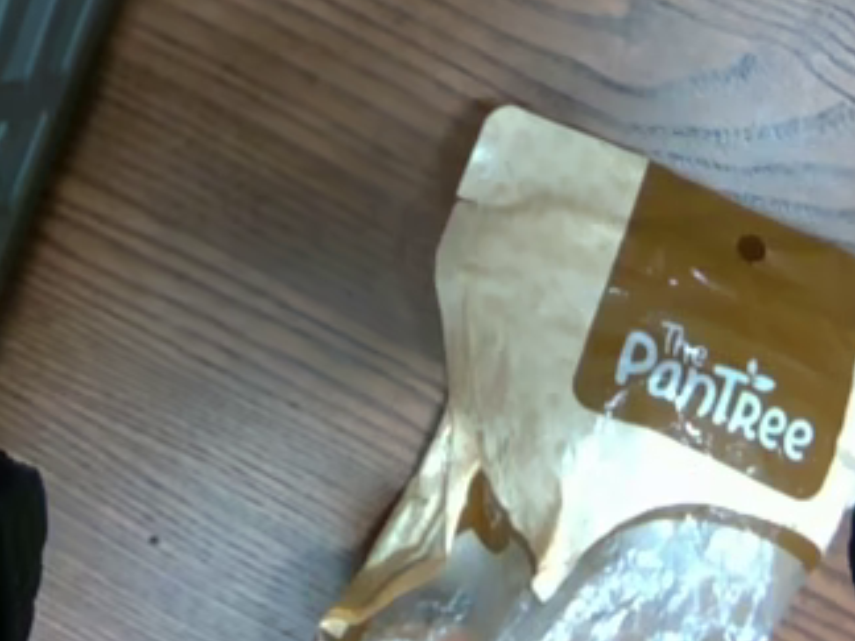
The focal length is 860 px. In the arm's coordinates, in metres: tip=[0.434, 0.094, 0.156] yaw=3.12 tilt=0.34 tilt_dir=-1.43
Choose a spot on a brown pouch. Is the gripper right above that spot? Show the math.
Brown pouch: at (695, 365)
Going straight down, the gripper lands at: (462, 271)
Error right in the picture: about 0.057 m
Error up in the picture: about -0.021 m
Picture right, in the arm's axes = (cos(yaw), sin(yaw)) = (cos(3.12), sin(3.12)) = (-1.000, 0.022)
Picture up, in the arm's axes = (-sin(yaw), cos(yaw)) = (-0.022, -1.000)
Move = error right * picture right + error up * picture up = 0.057 * (-1.000, 0.022) + (-0.021) * (-0.022, -1.000) = (-0.057, 0.022) m
New position = tip + move = (0.434, 0.094) + (-0.057, 0.022) = (0.377, 0.116) m
Distance to move = sqrt((-0.057)^2 + 0.022^2) = 0.061 m
Lined up (within 0.02 m)? 0.061 >= 0.02, so no
